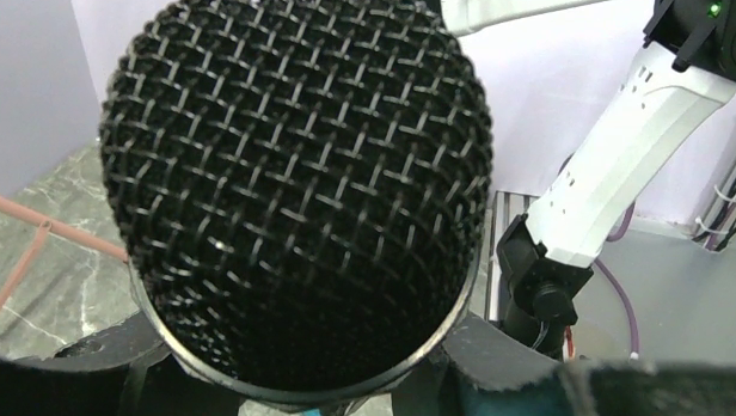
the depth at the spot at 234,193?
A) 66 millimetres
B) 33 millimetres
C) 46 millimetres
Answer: A) 66 millimetres
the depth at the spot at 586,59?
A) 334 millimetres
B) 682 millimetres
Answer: B) 682 millimetres
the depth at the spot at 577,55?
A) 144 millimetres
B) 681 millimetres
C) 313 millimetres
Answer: B) 681 millimetres
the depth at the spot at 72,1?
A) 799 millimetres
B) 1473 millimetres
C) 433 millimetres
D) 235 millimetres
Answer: A) 799 millimetres
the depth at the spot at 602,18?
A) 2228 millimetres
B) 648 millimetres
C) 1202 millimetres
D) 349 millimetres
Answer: B) 648 millimetres
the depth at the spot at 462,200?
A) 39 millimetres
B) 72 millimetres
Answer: B) 72 millimetres
